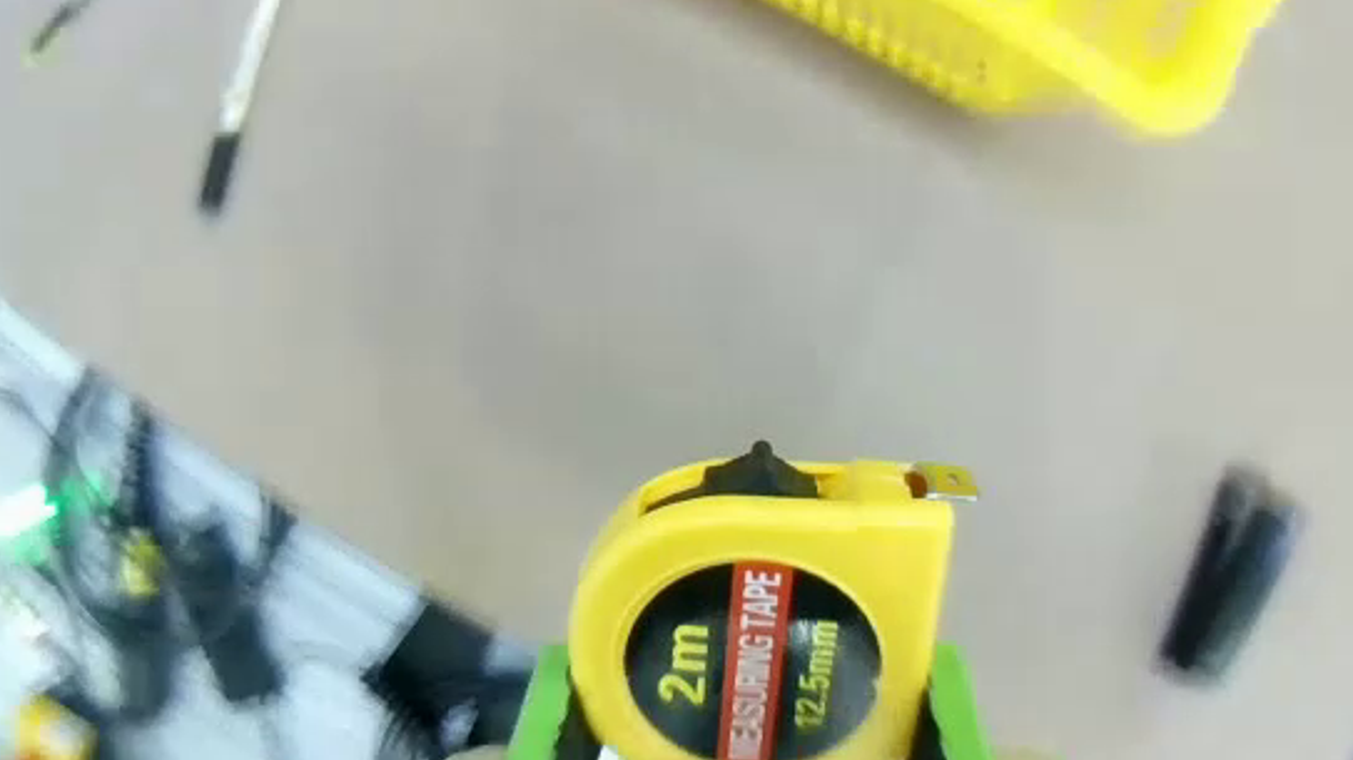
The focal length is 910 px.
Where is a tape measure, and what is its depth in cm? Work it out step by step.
Position in the image: (756, 609)
Endpoints: (583, 569), (930, 659)
Apparent size = √((930 - 583)² + (659 - 569)²) = 358 px
Physical size ≈ 4.9 cm
Depth = focal length · physical size / apparent size = 910 · 4.9 / 358 = 12.5 cm
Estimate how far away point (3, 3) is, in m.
0.42
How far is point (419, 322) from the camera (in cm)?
45.7
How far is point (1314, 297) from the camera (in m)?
0.46
